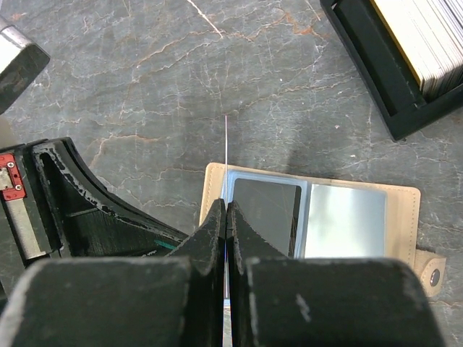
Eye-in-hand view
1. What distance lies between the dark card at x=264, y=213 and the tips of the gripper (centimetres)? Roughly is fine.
9 centimetres
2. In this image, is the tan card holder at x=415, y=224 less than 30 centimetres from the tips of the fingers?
Yep
